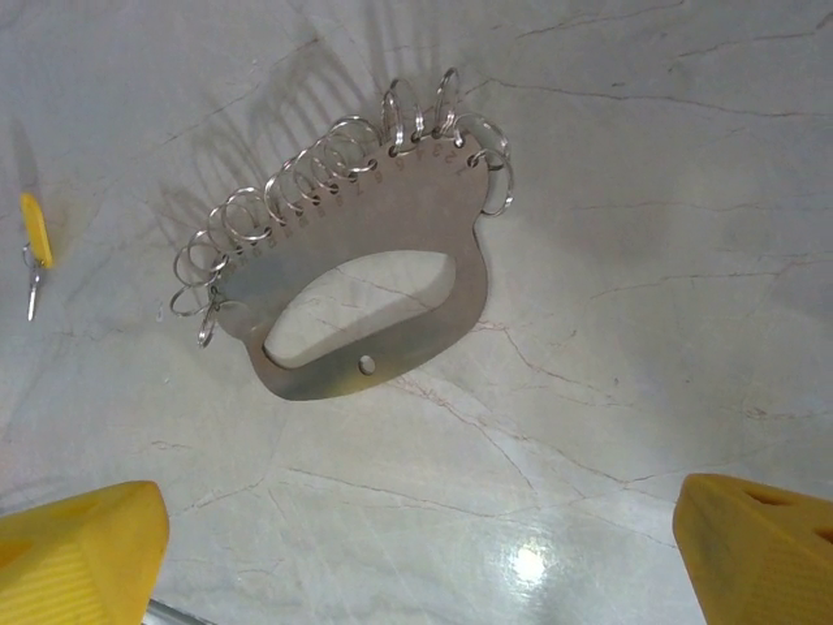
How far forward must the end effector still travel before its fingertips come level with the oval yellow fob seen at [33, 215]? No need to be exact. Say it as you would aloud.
two hundred thirty millimetres

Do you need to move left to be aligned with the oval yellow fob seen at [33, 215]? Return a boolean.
true

